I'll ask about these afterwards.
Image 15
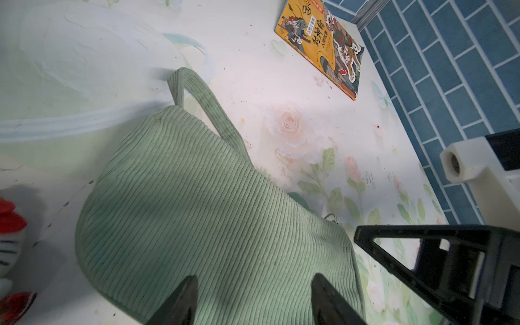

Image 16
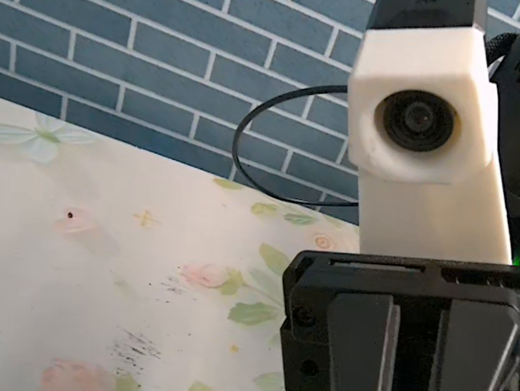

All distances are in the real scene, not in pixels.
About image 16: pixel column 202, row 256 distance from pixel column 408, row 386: 434mm.
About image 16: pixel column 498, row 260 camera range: 154mm.
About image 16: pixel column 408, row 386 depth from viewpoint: 145mm.
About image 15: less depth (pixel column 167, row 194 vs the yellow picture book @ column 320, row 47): Pixel column 167, row 194.
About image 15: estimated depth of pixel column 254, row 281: 147mm.
